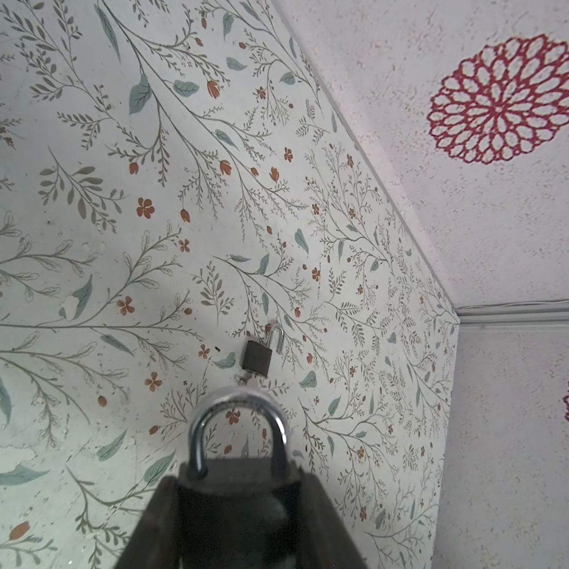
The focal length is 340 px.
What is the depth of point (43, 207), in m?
0.237
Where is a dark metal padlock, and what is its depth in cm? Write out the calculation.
Location: (237, 495)
Edges: (177, 483), (299, 483)
Apparent size = 299 - 177 = 122 px
Physical size ~ 3.2 cm
Depth = focal length * physical size / apparent size = 340 * 3.2 / 122 = 8.9 cm
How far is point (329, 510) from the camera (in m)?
0.076
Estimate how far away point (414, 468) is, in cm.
57.6
